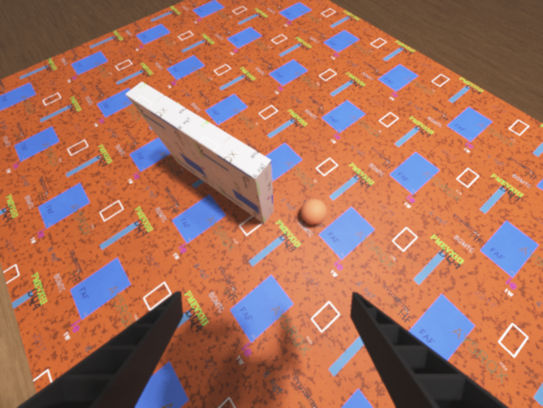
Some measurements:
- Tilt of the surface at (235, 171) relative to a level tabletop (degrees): 89
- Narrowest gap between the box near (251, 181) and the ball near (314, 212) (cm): 3.9
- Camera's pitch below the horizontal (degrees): 67
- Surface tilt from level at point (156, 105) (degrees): 0
